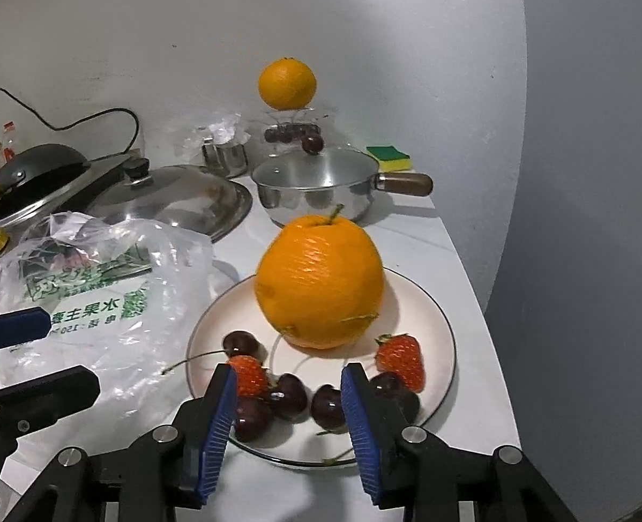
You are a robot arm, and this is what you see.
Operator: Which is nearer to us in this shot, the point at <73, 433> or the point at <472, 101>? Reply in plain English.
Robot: Measured from the camera, the closer of the point at <73, 433> and the point at <472, 101> is the point at <73, 433>.
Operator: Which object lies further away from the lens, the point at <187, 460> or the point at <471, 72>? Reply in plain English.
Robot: Ranking the point at <187, 460> and the point at <471, 72> by depth, the farther comes out as the point at <471, 72>.
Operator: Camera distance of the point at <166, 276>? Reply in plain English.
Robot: The camera sees the point at <166, 276> at a depth of 0.260m.
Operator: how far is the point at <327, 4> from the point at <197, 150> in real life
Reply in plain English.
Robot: The point at <197, 150> and the point at <327, 4> are 0.387m apart.
